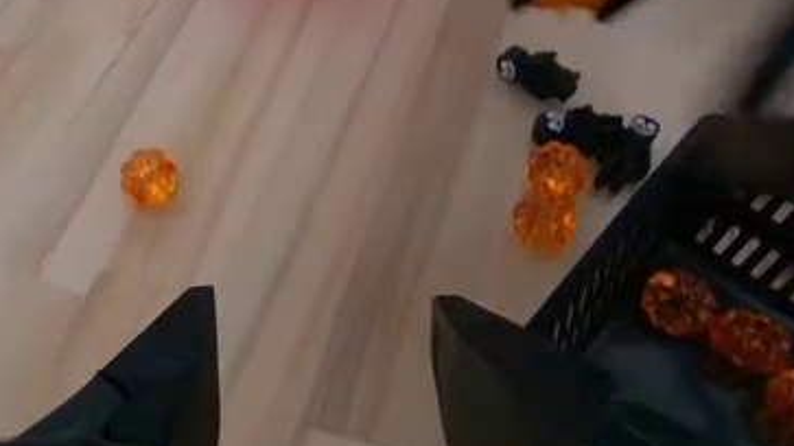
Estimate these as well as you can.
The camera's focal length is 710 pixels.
If this photo were rotated a quarter turn anticlockwise, which part would the orange bead at pixel (152, 169) end up in, top or bottom?
Answer:
bottom
With col = int(2 * x / width), which index would the orange bead at pixel (152, 169) get, column 0 or column 1?
Answer:
column 0
